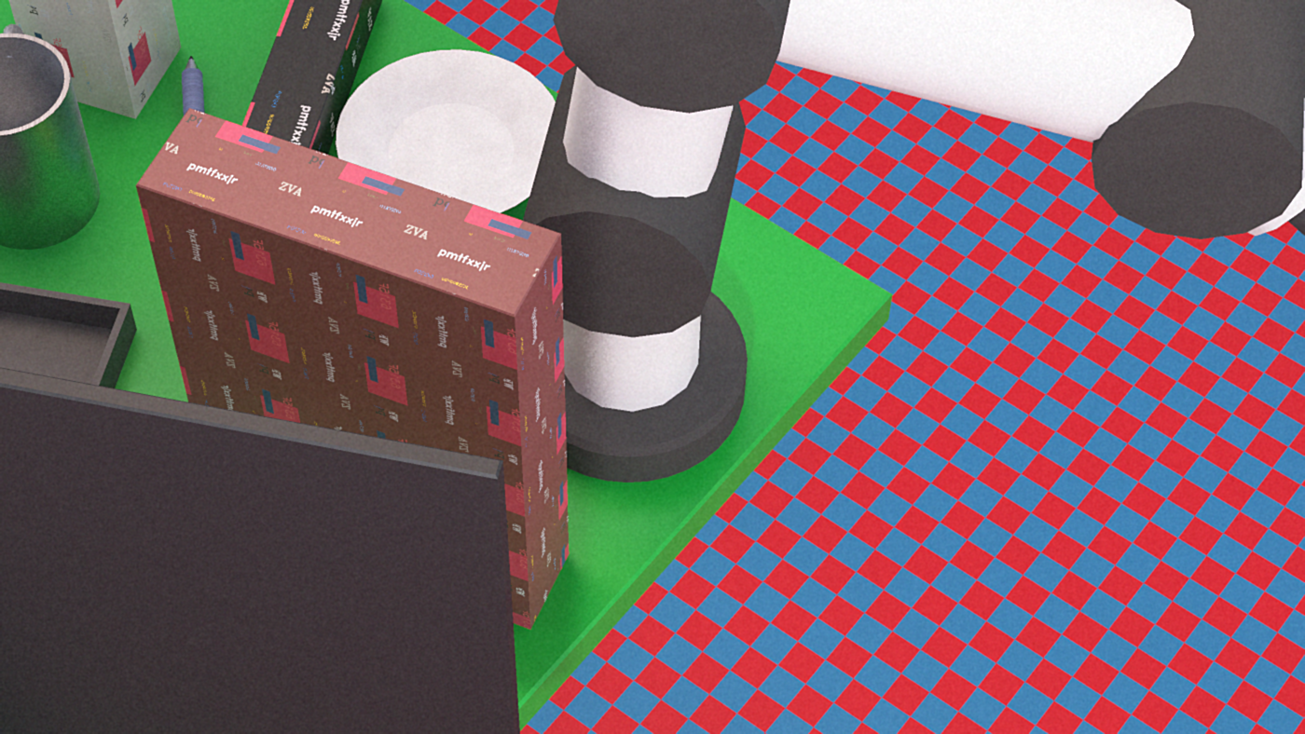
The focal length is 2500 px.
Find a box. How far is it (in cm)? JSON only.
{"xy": [367, 314], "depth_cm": 119.0}
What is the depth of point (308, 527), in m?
0.927
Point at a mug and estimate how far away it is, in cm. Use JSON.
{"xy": [42, 149], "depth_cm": 146.3}
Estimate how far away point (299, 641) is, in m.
1.003
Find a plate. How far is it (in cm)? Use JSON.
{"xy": [450, 126], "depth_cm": 158.4}
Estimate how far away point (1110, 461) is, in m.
2.498
